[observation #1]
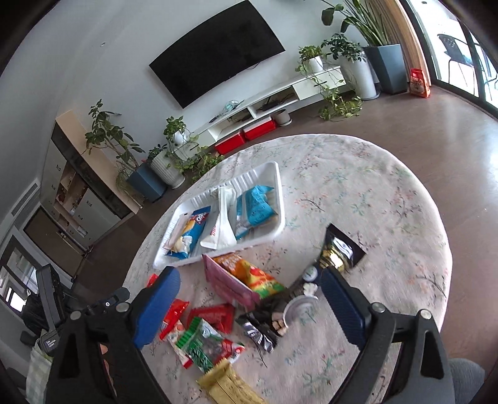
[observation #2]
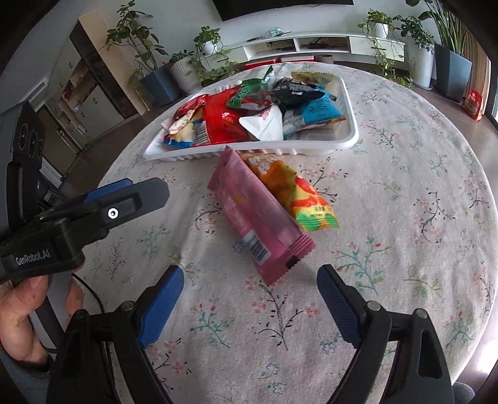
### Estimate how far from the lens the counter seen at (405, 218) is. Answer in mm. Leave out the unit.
114

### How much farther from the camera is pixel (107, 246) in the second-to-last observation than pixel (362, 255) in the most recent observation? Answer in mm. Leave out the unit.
2555

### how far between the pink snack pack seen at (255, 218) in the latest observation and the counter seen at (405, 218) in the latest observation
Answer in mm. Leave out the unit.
120

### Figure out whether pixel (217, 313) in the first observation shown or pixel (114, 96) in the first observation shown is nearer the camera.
pixel (217, 313) in the first observation shown

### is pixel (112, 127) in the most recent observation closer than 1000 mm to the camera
No.

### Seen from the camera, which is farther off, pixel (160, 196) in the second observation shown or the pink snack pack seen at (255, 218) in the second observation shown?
pink snack pack seen at (255, 218) in the second observation shown

